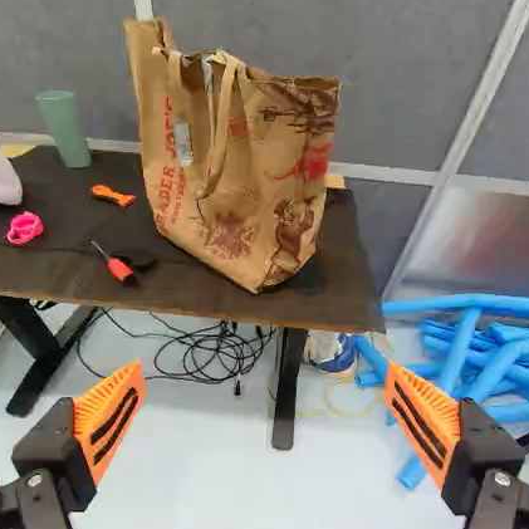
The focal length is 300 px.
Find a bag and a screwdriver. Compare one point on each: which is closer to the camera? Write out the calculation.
Bag: pixel (235, 138), depth ≈ 44.4 cm
Screwdriver: pixel (118, 268), depth ≈ 52.7 cm
Comparison: 44.4 < 52.7
Closer to the camera: bag
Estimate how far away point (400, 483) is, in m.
0.925
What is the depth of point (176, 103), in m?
0.475
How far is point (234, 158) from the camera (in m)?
0.469
